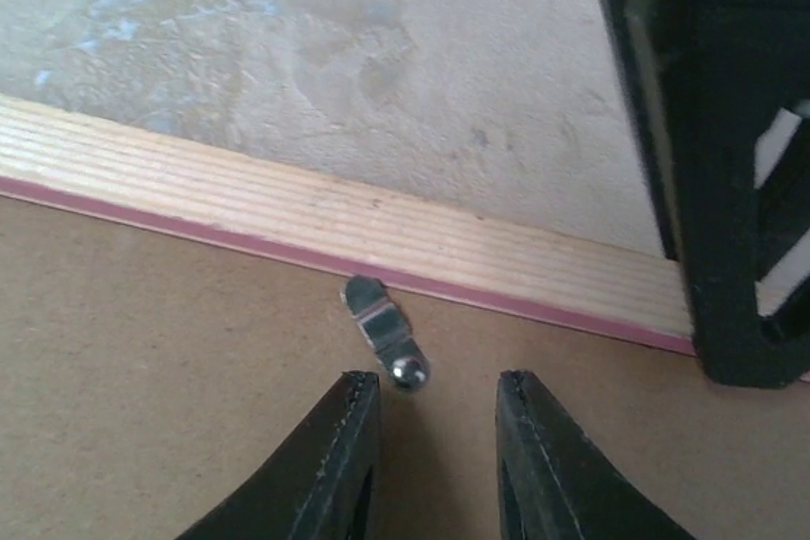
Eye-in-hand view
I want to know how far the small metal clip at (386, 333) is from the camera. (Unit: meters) 0.110 m.
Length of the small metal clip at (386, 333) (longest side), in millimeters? 25 mm.
